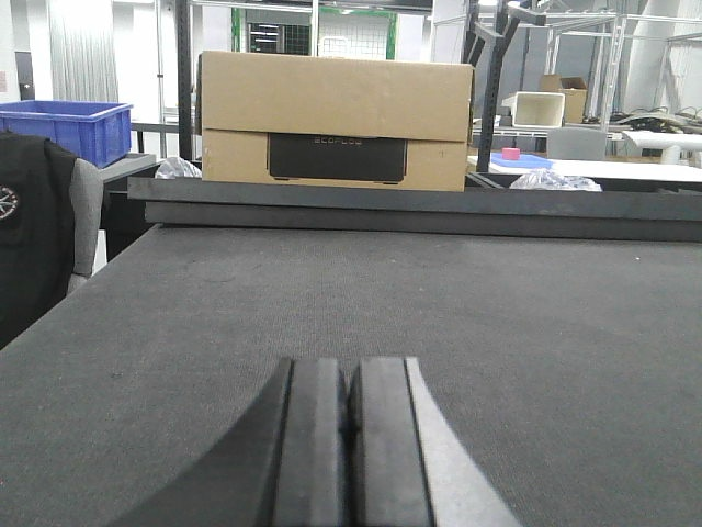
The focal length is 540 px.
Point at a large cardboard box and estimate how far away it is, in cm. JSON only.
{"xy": [335, 122], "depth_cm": 93.5}
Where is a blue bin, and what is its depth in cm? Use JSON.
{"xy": [78, 126], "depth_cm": 147.6}
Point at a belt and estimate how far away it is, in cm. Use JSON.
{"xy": [439, 295], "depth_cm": 64.2}
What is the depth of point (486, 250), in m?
0.836
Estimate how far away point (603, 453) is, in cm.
36.3
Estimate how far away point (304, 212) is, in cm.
94.2
